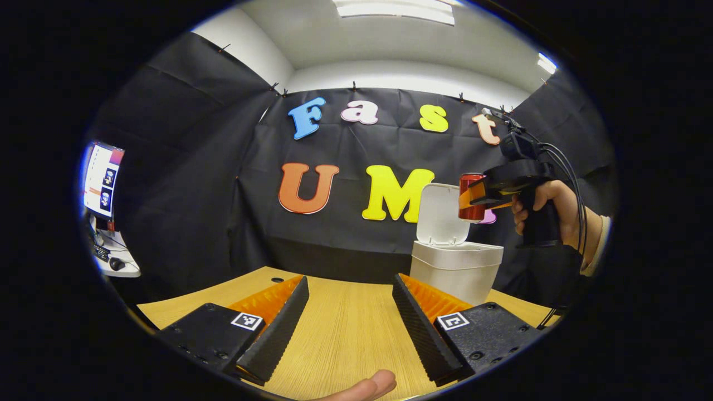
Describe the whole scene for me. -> A wide fisheye view shows a wooden table in front of a black backdrop decorated with large colourful letters. Two gripper jaws with orange and black parts reach in from the bottom, and a hand on the right holds another gripping device with a red can. A screen is visible at the far left.
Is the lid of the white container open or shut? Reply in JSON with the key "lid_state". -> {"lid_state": "open"}
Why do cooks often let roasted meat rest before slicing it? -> Resting lets the juices settle back into the meat, so less runs out when it is cut.
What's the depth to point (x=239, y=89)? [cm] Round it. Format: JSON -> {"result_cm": 66}
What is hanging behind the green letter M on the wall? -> The letter M is yellow, not green, and a black cloth-like backdrop hangs behind it.
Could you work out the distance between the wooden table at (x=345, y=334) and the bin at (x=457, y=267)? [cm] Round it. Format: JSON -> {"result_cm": 31}
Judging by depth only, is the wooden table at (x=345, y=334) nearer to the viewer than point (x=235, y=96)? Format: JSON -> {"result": true}
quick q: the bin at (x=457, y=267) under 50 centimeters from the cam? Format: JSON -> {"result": true}
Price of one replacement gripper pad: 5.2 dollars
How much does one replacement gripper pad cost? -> One replacement gripper pad costs 5.2 dollars.
